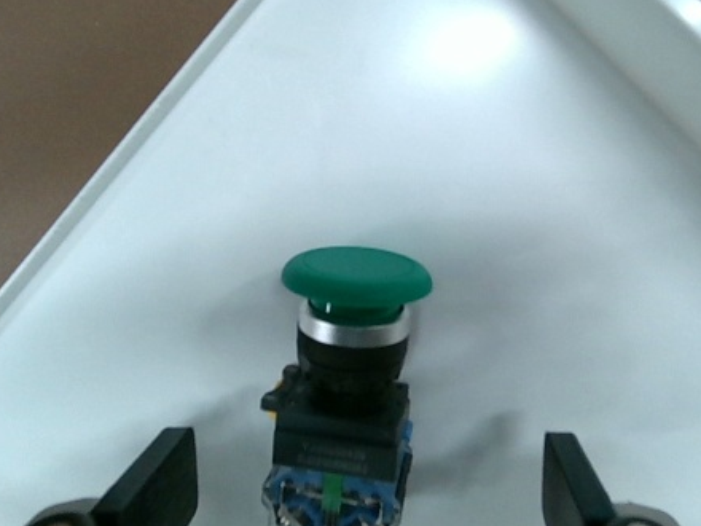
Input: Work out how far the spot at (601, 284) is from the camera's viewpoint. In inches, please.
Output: I'd estimate 7.9 inches.
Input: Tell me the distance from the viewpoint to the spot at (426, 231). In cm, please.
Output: About 20.9 centimetres from the camera.
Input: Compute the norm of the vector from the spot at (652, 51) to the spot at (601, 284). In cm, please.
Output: It comes to 7.7 centimetres.
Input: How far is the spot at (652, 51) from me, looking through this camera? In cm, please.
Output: 17.8 centimetres, roughly.
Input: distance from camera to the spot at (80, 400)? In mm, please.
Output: Estimated at 247 millimetres.
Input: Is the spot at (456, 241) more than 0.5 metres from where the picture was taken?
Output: No.
